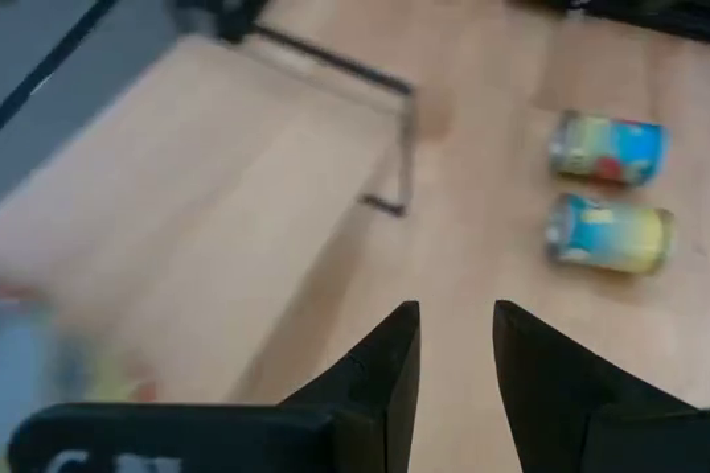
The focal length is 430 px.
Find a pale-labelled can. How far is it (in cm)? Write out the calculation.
Pixel: (610, 235)
Edge pixels: (604, 267), (615, 202)
Size in the image = sqrt((615 - 604)^2 + (267 - 202)^2) = 66 px
Actual size: about 6.2 cm
Distance = focal length * actual size / size in the image = 430 * 6.2 / 66 = 40.4 cm
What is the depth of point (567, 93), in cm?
55.2
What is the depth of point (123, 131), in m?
0.295
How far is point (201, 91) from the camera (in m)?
0.317
